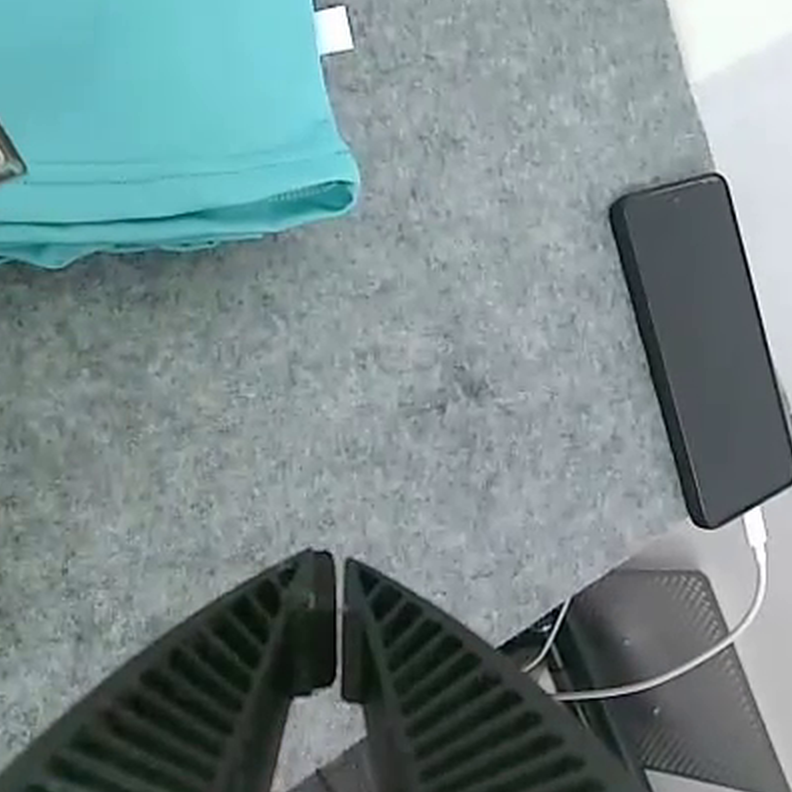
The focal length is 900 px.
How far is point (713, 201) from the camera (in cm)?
45.4
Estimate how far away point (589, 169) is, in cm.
41.8
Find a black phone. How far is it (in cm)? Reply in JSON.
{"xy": [707, 349], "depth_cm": 44.3}
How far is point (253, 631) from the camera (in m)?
0.119
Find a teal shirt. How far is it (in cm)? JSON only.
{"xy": [105, 93], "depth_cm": 26.3}
